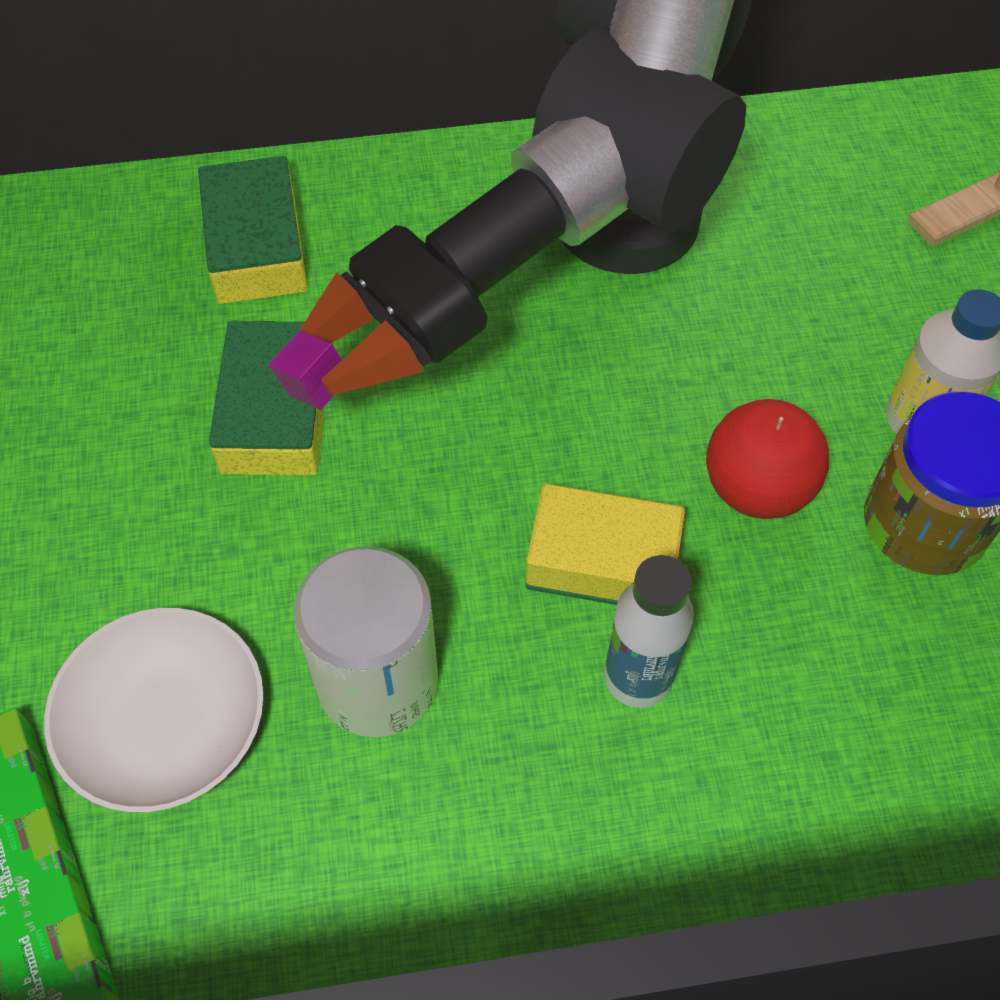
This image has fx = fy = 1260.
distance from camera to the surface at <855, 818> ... 73.0 cm
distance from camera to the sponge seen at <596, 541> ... 78.0 cm
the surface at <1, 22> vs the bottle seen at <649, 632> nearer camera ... the bottle seen at <649, 632>
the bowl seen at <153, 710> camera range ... 75.7 cm
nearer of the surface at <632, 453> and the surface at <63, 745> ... the surface at <63, 745>
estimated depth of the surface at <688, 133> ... 68.3 cm
